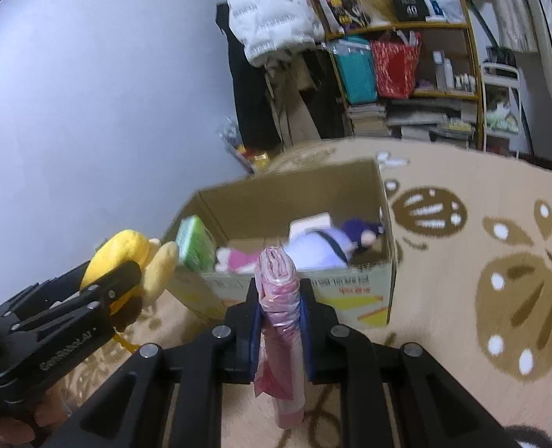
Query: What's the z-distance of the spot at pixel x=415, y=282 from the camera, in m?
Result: 0.234
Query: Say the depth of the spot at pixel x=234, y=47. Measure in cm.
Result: 91.1
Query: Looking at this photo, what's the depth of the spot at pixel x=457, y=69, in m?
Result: 0.714
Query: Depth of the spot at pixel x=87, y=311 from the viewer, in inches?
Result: 3.5
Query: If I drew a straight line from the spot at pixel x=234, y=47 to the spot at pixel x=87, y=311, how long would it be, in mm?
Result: 1218
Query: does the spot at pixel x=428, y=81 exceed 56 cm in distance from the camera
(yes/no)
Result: Yes
